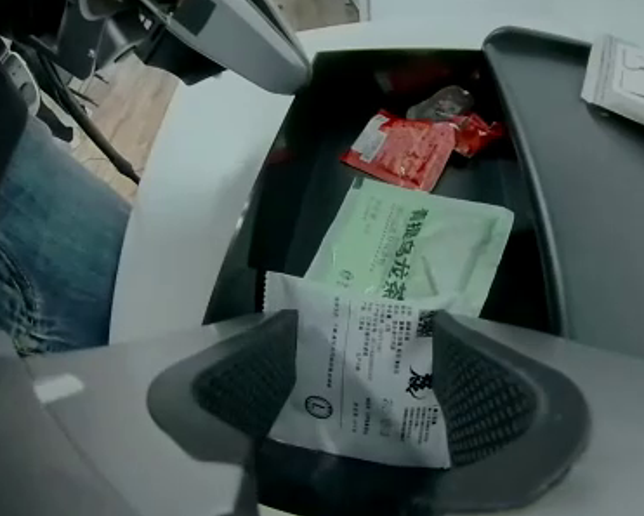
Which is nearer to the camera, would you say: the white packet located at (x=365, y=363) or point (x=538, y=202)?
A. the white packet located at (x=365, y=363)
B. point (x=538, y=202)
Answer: B
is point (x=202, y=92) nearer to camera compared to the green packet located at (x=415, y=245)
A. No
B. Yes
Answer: A
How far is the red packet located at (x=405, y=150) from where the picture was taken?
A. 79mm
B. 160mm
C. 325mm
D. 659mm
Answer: B
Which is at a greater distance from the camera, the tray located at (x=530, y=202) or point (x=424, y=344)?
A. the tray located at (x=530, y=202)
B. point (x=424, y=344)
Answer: B
